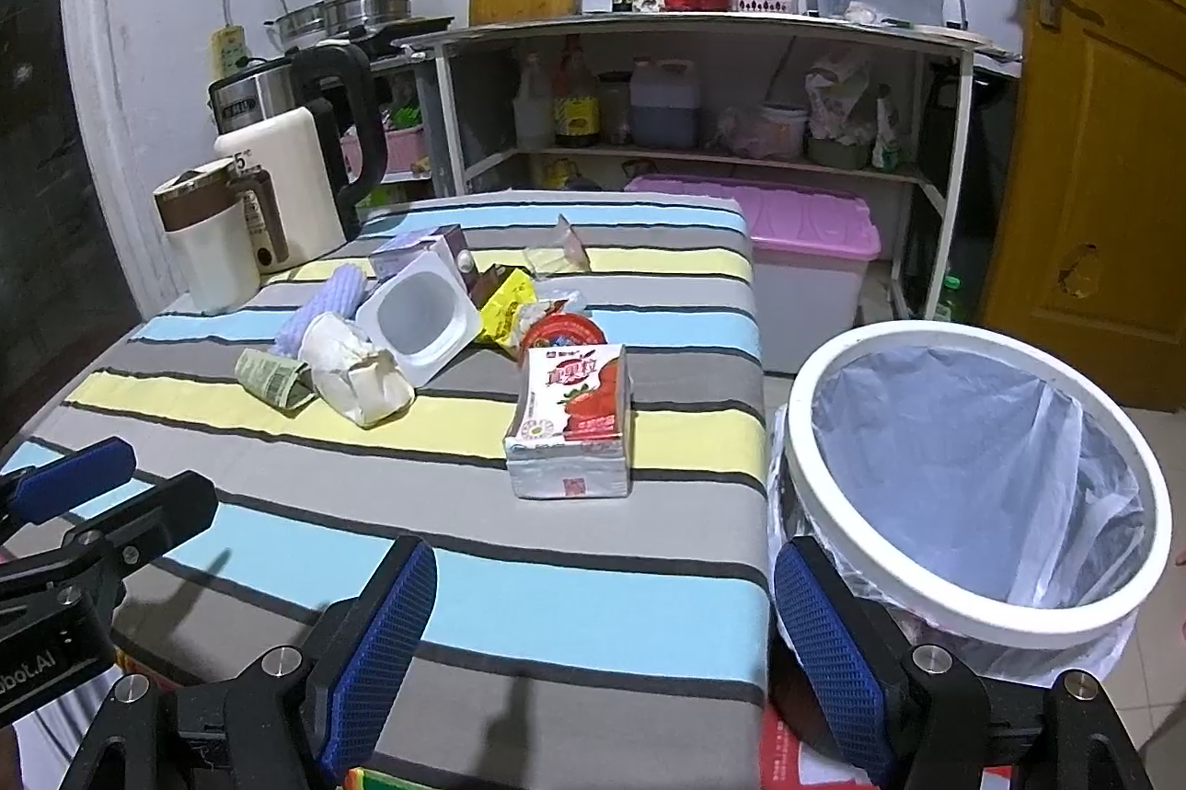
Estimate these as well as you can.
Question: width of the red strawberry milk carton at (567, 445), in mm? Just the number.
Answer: 53

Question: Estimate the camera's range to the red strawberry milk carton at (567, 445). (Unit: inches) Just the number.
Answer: 9.1

